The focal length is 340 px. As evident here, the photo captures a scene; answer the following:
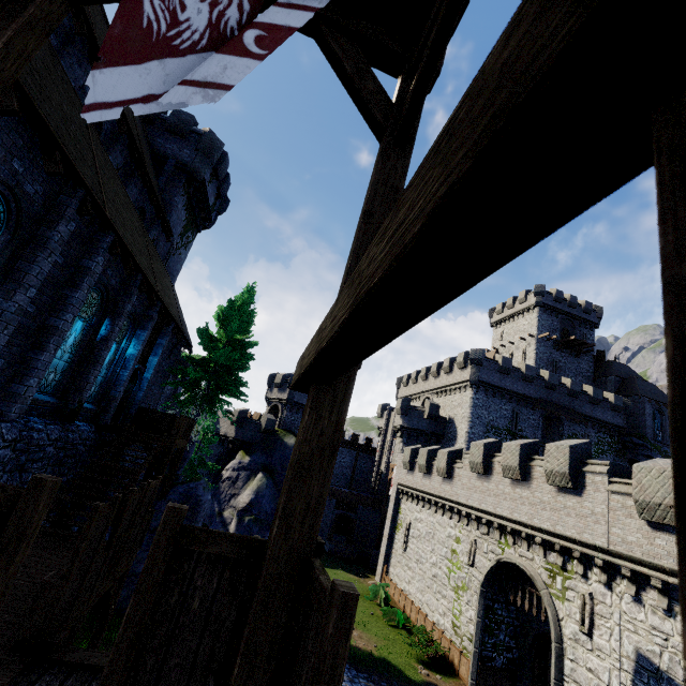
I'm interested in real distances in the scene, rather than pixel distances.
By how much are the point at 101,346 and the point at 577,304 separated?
56.5m

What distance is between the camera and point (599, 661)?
41.1ft

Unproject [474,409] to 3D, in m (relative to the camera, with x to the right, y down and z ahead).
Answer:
(13.67, 6.98, 35.72)

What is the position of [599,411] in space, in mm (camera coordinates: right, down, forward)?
(29353, 7782, 39219)

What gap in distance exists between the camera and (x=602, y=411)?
3931 centimetres

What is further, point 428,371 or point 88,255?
point 428,371

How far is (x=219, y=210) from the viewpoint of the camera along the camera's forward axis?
30.0 m

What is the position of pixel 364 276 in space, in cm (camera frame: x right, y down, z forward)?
(9, -26, 136)

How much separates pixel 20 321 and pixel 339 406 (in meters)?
10.0

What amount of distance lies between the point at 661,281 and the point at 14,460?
42.8 feet

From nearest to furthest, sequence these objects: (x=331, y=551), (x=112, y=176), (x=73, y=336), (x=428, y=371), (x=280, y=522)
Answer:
1. (x=280, y=522)
2. (x=73, y=336)
3. (x=112, y=176)
4. (x=331, y=551)
5. (x=428, y=371)

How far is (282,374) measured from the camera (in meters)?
43.9

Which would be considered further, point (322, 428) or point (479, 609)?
point (479, 609)

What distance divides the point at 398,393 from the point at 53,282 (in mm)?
49777

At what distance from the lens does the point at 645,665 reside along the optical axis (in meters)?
11.3

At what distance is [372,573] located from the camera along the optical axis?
103 feet

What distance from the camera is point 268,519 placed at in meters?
32.6

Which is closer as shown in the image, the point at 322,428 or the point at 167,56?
the point at 322,428

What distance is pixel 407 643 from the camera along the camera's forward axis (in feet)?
62.5

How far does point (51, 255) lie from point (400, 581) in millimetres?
30275

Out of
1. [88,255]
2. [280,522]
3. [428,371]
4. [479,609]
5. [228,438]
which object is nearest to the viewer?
[280,522]

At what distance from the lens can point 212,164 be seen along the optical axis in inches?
969

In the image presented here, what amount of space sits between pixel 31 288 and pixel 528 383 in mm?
41056
